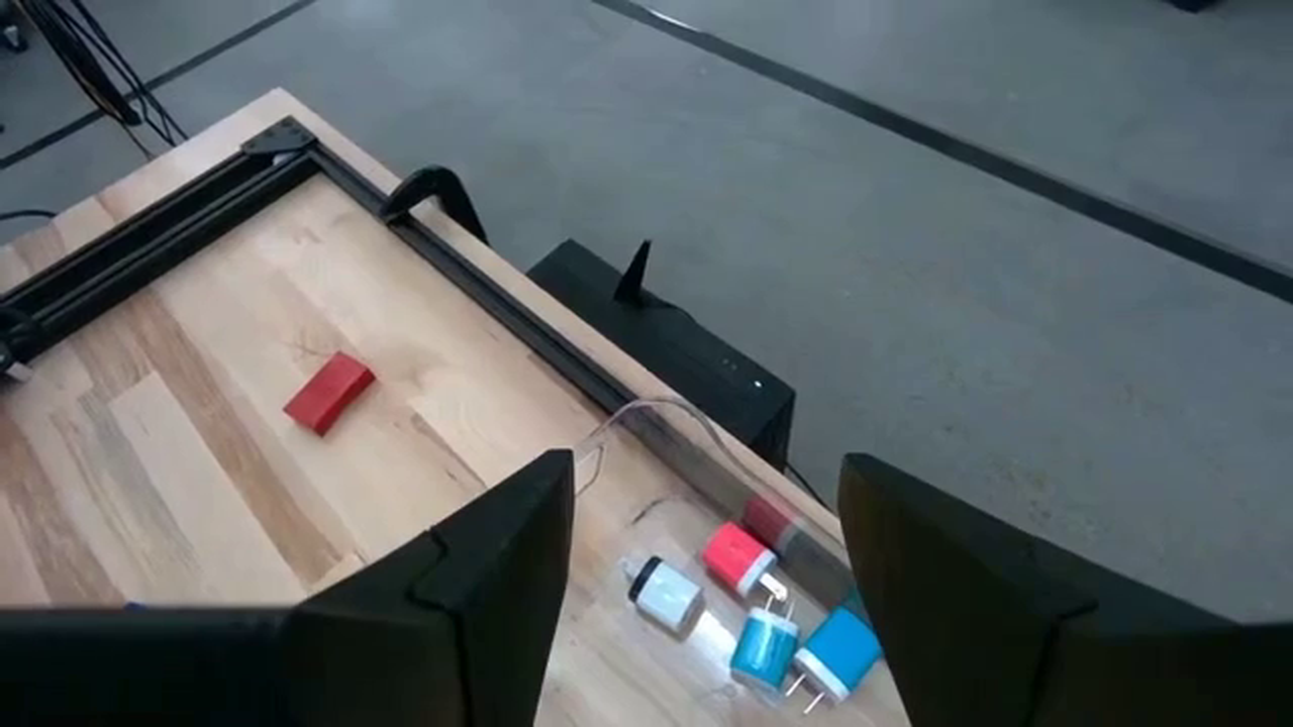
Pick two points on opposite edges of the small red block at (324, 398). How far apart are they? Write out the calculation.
Actual size ≈ 6.1 cm
Edges: (300, 423), (359, 364)
Apparent size = √((359 - 300)² + (423 - 364)²) = 83 px
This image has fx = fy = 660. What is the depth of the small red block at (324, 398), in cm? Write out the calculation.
Distance from the camera = focal length × actual size / apparent size = 660 × 6.1 / 83 = 48.5 cm
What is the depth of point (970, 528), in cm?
7.7
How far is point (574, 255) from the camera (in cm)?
105.9
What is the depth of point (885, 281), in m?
1.625
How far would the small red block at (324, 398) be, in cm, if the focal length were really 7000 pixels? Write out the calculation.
Distance from the camera = focal length × actual size / apparent size = 7000 × 6.1 / 83 = 514.5 cm
